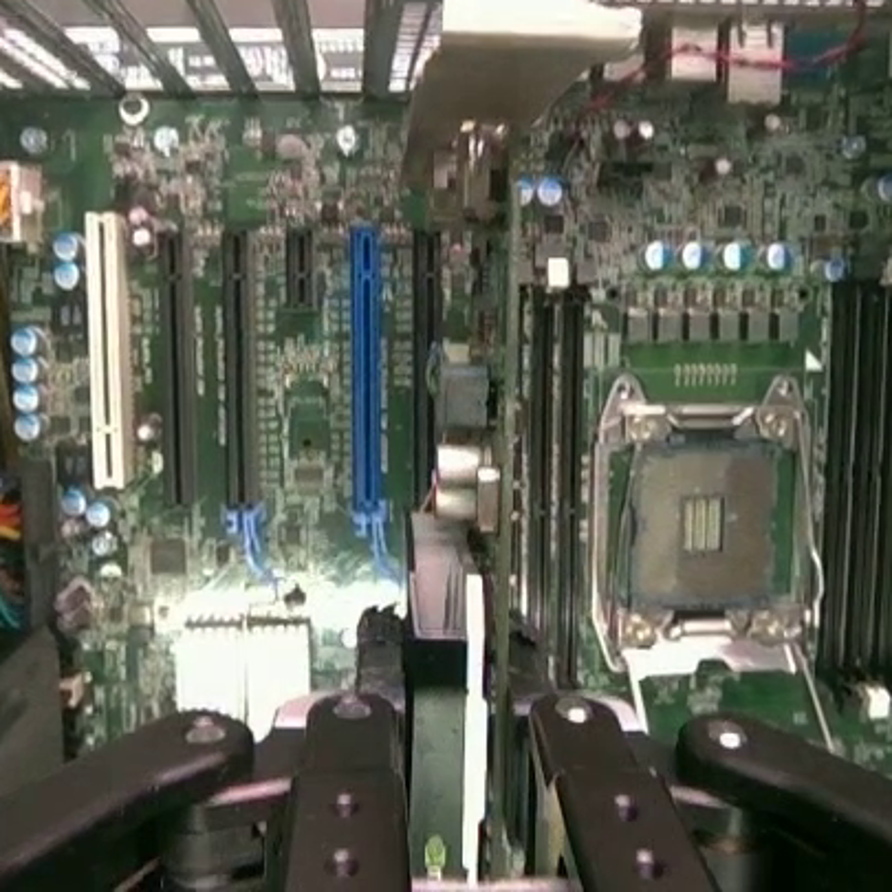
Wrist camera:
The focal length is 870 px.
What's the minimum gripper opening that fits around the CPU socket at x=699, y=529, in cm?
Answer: 7.3 centimeters
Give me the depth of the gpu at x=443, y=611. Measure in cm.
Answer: 13.2 centimeters
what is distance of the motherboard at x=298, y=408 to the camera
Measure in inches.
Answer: 11.4 inches
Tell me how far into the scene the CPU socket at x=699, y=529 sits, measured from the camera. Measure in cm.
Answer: 30.0 centimeters
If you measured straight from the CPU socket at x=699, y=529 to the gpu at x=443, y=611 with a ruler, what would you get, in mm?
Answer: 194 millimeters
